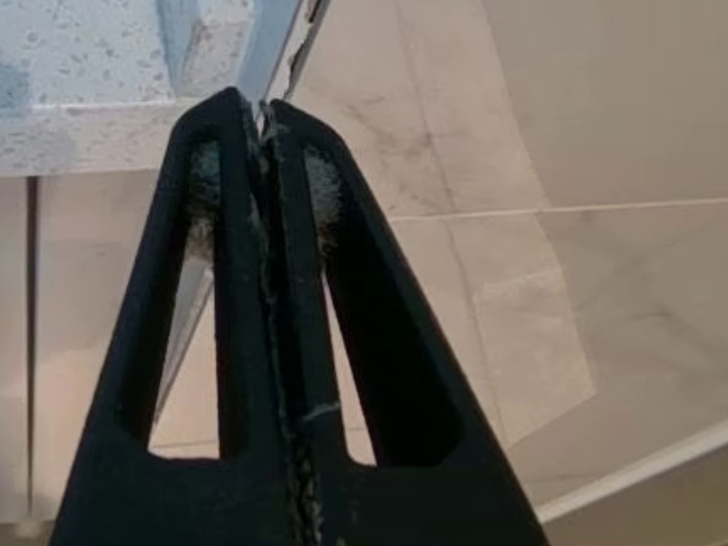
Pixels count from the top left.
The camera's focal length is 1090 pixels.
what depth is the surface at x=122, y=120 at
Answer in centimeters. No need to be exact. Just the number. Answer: 30
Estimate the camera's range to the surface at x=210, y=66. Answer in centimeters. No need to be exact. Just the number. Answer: 29
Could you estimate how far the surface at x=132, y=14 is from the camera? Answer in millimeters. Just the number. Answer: 304
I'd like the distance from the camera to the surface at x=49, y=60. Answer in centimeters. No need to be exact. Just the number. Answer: 29
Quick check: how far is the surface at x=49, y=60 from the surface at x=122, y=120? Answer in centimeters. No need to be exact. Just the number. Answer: 3
